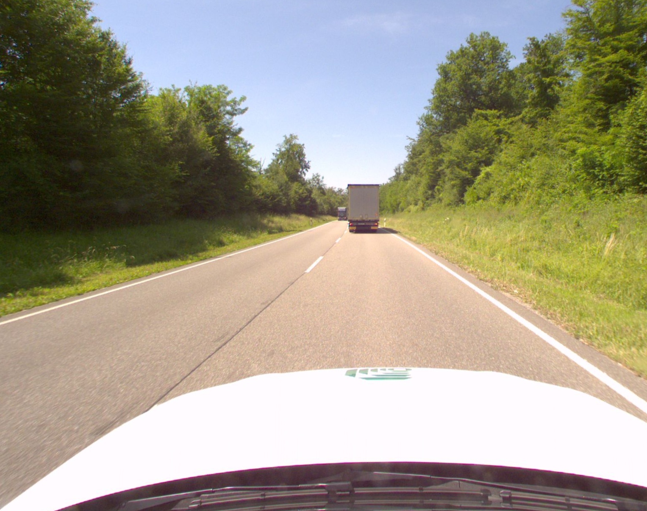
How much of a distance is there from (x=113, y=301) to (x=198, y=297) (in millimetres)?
1554

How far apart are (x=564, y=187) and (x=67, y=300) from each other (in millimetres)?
20720

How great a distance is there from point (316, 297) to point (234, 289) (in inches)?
84.0

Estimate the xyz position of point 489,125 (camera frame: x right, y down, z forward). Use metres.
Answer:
(18.84, -14.36, 43.19)

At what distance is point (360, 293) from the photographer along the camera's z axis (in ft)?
26.4

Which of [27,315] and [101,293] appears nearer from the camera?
[27,315]

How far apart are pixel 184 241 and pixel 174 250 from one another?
17.3ft

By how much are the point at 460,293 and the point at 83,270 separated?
1044cm

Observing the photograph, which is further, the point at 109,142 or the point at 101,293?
the point at 109,142

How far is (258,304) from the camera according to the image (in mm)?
7506

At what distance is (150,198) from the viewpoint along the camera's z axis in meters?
22.4

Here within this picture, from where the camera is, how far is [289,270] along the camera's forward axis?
11.8 meters

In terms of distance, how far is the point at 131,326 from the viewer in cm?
631

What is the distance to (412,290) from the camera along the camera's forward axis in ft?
26.7

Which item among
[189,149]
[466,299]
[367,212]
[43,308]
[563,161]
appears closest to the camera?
[466,299]

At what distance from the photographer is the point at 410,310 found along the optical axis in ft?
21.6

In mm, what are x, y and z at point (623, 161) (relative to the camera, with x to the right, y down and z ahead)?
(11896, -3622, 14631)

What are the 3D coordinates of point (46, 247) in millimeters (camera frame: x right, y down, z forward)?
(-8773, -349, 14474)

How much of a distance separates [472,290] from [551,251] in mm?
4542

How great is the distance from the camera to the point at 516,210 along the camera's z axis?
22060 mm

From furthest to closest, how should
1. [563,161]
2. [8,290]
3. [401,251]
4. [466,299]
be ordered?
[563,161]
[401,251]
[8,290]
[466,299]

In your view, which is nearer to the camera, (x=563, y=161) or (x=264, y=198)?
(x=563, y=161)

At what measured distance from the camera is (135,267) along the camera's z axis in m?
14.4
